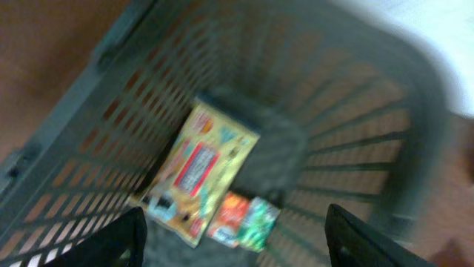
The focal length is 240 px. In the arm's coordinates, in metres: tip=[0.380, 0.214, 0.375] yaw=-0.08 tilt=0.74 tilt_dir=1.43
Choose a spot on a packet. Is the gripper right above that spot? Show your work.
Packet: pixel (206, 138)
Where the gripper would land: (225, 207)
Offset right in the image ≈ -0.032 m
Offset up in the image ≈ 0.101 m
Image right, in the arm's axes = (cos(yaw), sin(yaw)) = (cos(-0.08), sin(-0.08)) = (0.997, -0.080)
Image up, in the arm's axes = (-sin(yaw), cos(yaw)) = (0.080, 0.997)
Move = offset right × image right + offset up × image up = -0.032 × (0.997, -0.080) + 0.101 × (0.080, 0.997) = (-0.024, 0.103) m
Goal = tip + move = (0.380, 0.214) + (-0.024, 0.103) = (0.356, 0.317) m
Length of the move = √((-0.024)² + 0.103²) = 0.106 m
Lined up (within 0.02 m)? 0.106 ≥ 0.02, so no
